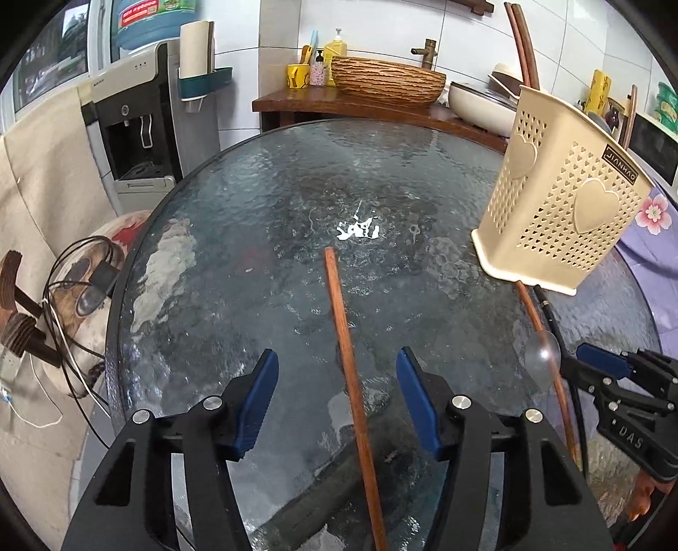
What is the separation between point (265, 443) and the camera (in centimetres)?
10.9

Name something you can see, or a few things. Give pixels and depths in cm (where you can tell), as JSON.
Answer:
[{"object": "round glass table", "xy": [237, 237]}, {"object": "brown wooden chopstick", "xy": [349, 360], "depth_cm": 14.4}]

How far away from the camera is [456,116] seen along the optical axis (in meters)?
0.682

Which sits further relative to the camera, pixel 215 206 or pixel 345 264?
pixel 215 206

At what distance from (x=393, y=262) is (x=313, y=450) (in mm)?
143

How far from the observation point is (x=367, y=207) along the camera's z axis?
24.3 centimetres

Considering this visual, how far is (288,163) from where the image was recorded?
11.73 inches

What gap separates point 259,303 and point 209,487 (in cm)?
13.0

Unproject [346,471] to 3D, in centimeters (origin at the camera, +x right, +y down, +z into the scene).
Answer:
(0.4, 9.2, 10.4)

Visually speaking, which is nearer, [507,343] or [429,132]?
[507,343]

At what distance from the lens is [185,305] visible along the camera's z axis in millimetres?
156

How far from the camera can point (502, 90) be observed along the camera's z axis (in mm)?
562

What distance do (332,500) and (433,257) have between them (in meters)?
0.187

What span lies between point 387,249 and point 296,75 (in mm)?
952

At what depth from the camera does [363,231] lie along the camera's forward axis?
0.219 meters

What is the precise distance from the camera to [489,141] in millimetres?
593

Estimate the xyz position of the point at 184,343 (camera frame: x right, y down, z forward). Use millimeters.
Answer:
(-96, 37, 138)

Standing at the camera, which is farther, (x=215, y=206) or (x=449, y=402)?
(x=215, y=206)
